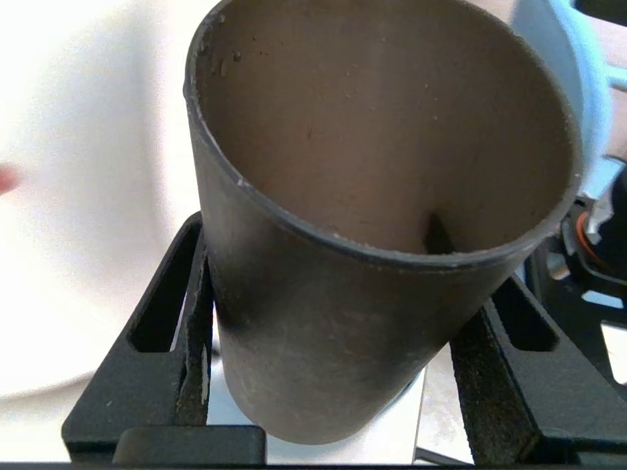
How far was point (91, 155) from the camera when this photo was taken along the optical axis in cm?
11.3

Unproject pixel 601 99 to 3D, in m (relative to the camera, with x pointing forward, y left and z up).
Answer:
(0.548, -0.341, 0.161)

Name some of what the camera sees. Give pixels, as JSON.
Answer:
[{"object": "cup", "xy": [322, 314]}]

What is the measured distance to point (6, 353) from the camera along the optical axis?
0.154 m

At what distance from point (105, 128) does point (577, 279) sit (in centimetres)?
39.1

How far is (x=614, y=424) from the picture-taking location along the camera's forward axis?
0.315 feet

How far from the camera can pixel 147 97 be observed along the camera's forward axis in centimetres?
11.7

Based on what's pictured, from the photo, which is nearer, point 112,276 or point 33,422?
point 112,276

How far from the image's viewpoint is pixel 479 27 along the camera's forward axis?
121mm

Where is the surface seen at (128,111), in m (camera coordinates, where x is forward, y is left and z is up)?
(0.113, 0.049, 0.033)

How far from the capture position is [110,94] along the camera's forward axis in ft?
0.347

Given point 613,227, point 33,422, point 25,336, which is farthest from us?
point 613,227

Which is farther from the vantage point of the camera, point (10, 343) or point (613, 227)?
point (613, 227)

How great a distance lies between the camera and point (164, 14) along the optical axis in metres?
0.110

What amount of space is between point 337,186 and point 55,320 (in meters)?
0.115

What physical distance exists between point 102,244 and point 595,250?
15.31 inches

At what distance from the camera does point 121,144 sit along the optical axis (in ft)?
0.387

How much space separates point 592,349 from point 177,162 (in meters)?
0.340
